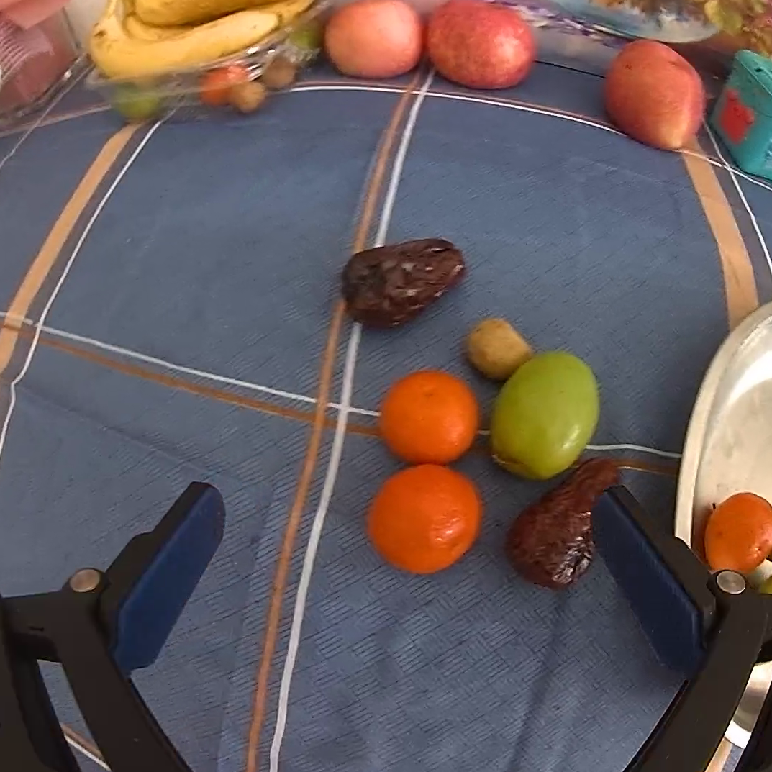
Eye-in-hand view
Can you estimate how far the green fruit at (545,414) is from the dark wrinkled fruit at (389,283)? Answer in a sentence. Answer: The Euclidean distance from the dark wrinkled fruit at (389,283) to the green fruit at (545,414) measures 7.7 centimetres.
Depth-wise, the orange at (425,511) or the dark wrinkled fruit at (389,283): which comes first? Answer in a sentence. Answer: Out of the orange at (425,511) and the dark wrinkled fruit at (389,283), closest to the camera is the orange.
How long is the dark wrinkled fruit at (389,283) please? Answer in a sentence. Answer: In the real world, the longest dimension of the dark wrinkled fruit at (389,283) is about 5.4 centimetres.
Does the orange at (425,511) fit in 2 centimetres of space side to side? (yes/no) Answer: no
Please report the distance between the lens and the green fruit at (545,414). Answer in a sentence. Answer: From the viewpoint of this photo, the green fruit at (545,414) is 14.8 centimetres away.
